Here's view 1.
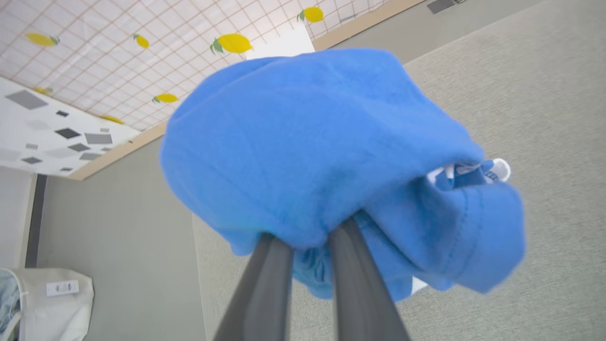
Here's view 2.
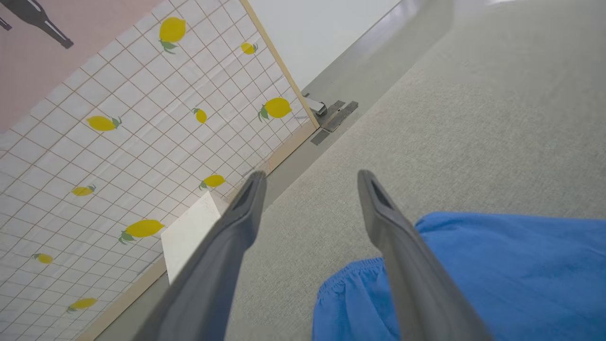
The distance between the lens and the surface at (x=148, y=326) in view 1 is 824 millimeters.
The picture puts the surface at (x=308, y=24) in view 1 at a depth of 722 millimeters.
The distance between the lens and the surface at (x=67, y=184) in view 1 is 1260 millimeters.
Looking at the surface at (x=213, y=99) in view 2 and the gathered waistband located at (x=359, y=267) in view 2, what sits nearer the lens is the gathered waistband located at (x=359, y=267) in view 2.
